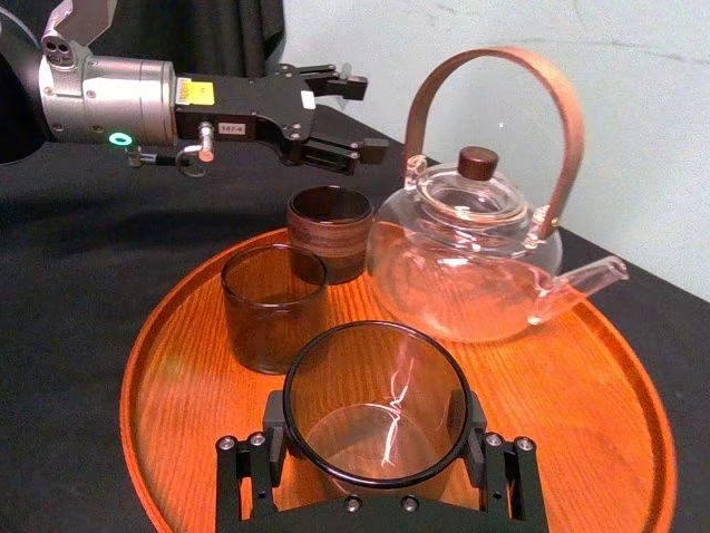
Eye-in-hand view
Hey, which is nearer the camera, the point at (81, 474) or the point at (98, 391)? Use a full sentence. Of the point at (81, 474) and the point at (98, 391), nearest the camera position is the point at (81, 474).
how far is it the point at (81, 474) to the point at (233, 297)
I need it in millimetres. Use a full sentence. The direct distance between the point at (81, 474) and the point at (233, 297) works out to 118 millimetres.
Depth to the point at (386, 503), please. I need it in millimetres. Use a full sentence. Looking through the camera, the point at (386, 503) is about 124 millimetres away.
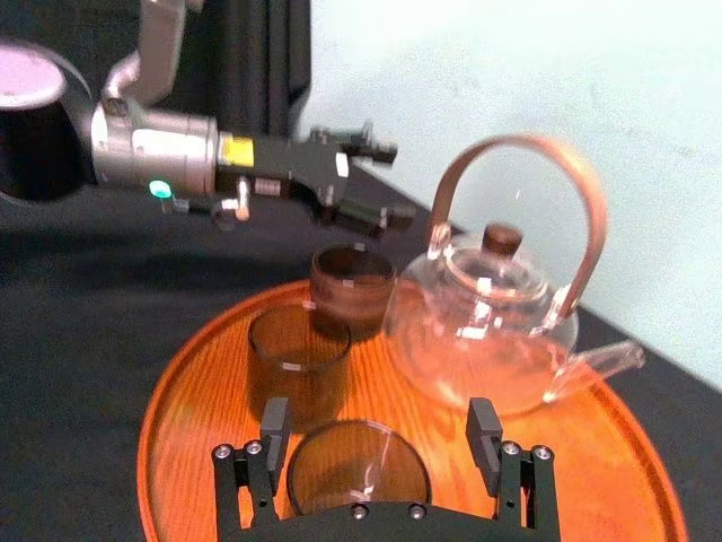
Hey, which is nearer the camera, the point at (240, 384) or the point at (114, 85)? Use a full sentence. Of the point at (240, 384) and the point at (114, 85), nearest the camera position is the point at (114, 85).
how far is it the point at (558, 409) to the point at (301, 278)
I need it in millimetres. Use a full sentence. The direct distance between the point at (558, 409) and the point at (301, 278) works out to 262 millimetres.
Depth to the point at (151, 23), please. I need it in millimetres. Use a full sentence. Looking through the camera, the point at (151, 23) is about 238 millimetres away.
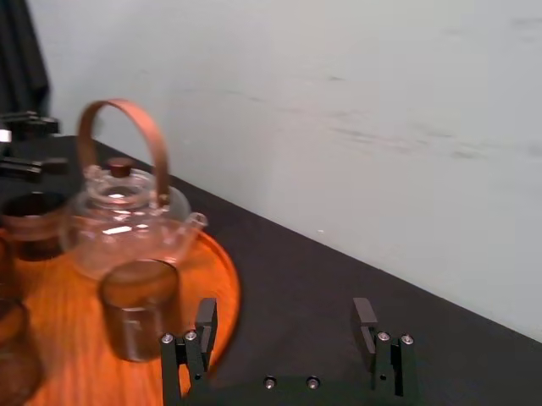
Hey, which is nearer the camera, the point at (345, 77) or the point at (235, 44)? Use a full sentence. Of the point at (345, 77) and the point at (235, 44), nearest the camera position is the point at (345, 77).
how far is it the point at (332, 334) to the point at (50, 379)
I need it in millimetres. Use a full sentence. The direct distance between the point at (332, 334) and the point at (50, 379) works out to 240 millimetres.
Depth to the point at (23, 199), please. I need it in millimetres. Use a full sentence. Looking through the camera, the point at (23, 199) is about 394 millimetres away.
